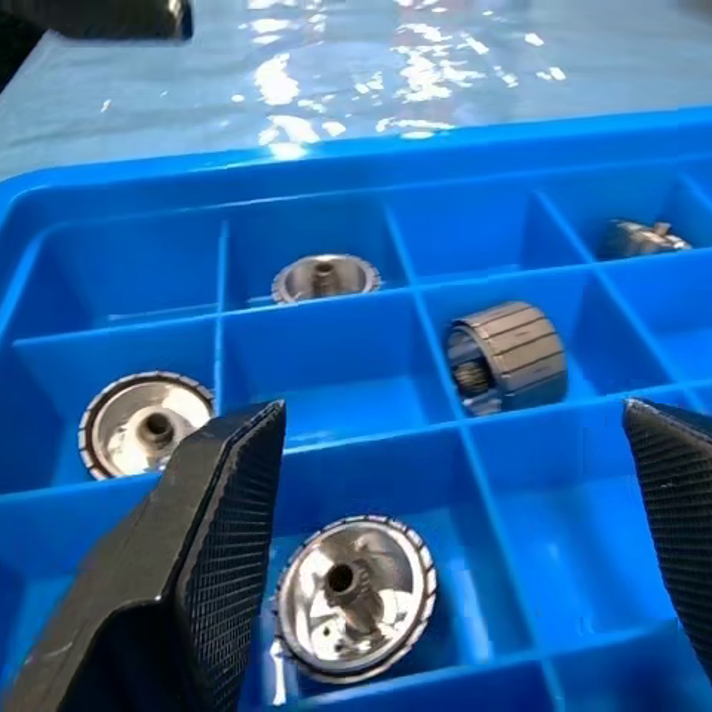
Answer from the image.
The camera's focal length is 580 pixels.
Set the gripper width for the roller: how wide is it in millimeters? No need to be exact.
=> 35 mm
